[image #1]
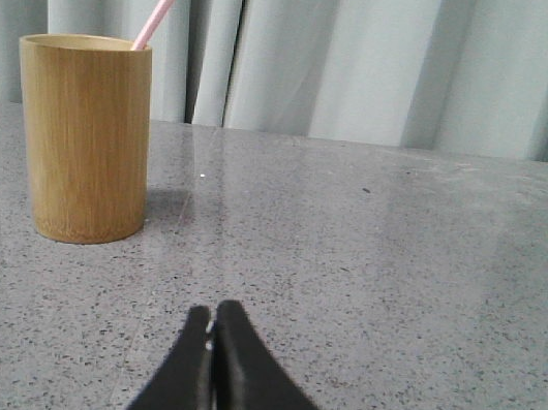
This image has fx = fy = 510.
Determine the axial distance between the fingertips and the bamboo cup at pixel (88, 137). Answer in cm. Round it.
21
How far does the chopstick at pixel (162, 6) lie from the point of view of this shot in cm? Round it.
34
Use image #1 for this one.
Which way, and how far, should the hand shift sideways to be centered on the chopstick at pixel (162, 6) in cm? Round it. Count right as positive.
-4
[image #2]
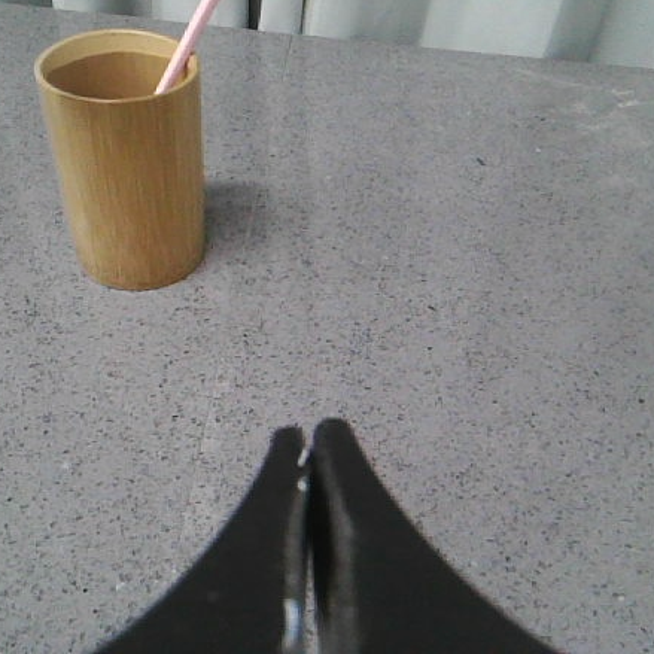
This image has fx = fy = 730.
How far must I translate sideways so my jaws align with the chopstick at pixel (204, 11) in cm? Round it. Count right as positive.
-6
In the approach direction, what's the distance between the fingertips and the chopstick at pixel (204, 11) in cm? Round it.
31
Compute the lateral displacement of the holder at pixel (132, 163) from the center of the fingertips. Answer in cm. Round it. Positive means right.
-10
